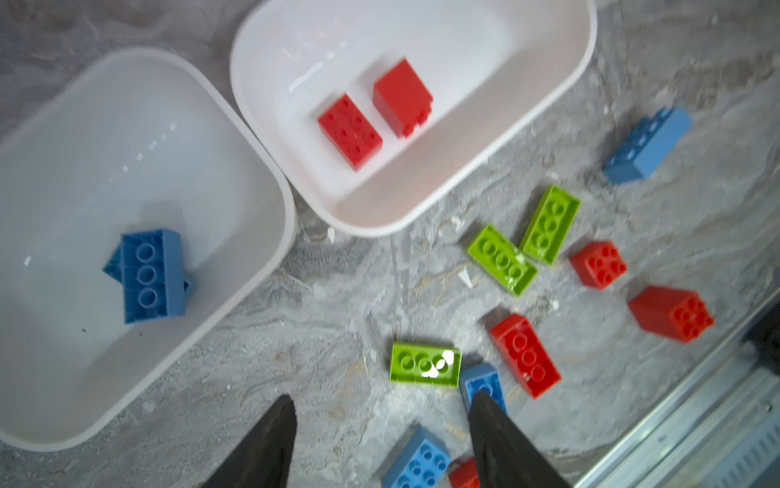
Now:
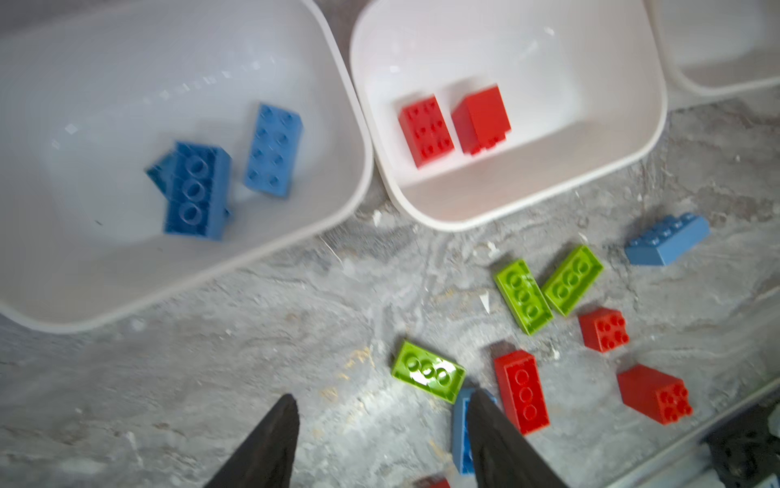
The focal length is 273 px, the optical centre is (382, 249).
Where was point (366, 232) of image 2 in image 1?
[325, 252]
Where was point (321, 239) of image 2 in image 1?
[284, 274]
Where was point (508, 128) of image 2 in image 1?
[431, 98]
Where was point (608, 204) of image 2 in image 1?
[571, 130]
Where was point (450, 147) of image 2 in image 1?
[377, 139]
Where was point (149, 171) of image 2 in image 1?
[106, 269]
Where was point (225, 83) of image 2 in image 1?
[145, 161]
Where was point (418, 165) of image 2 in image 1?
[355, 167]
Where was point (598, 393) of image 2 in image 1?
[611, 328]
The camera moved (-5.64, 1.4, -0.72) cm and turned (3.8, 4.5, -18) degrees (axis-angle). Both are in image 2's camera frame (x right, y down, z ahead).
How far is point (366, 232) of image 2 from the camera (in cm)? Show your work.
Match in image 1: (325, 252)
Lens distortion: small
Corrected for the turn = (325, 252) rotated by (-3.8, -4.5, 18) degrees = (302, 249)
Disparity in x = 302 − 366 = -64 px
Pixels from centre = 302 − 382 = -80 px
Depth = (focal length × move right − pixels from centre × move ahead) / disparity = (273 × (-5.64) − (-80) × (-0.72)) / (-64) = (-1539.72 − 57.6) / (-64) = -1597.32 / (-64) = 25.0 cm
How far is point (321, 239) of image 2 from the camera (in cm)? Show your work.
Match in image 1: (284, 274)
Lens distortion: small
Corrected for the turn = (284, 274) rotated by (-3.8, -4.5, 18) degrees = (253, 257)
Disparity in x = 253 − 321 = -68 px
Pixels from centre = 253 − 382 = -129 px
Depth = (focal length × move right − pixels from centre × move ahead) / disparity = (273 × (-5.64) − (-129) × (-0.72)) / (-68) = (-1539.72 − 92.88) / (-68) = -1632.6 / (-68) = 24.0 cm
